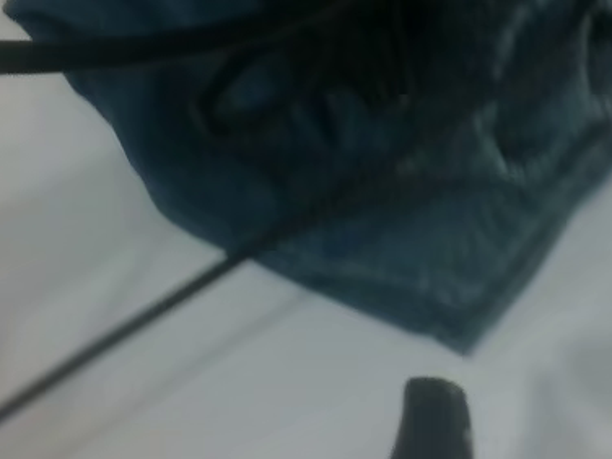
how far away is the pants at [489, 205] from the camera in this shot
around 41 centimeters

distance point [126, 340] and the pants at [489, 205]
around 17 centimeters

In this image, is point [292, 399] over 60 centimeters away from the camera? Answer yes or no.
no

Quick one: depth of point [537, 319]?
around 41 centimeters

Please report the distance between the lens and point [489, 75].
around 41 centimeters

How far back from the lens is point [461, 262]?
around 41 centimeters

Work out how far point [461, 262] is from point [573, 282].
around 5 centimeters

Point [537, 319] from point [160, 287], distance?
around 16 centimeters

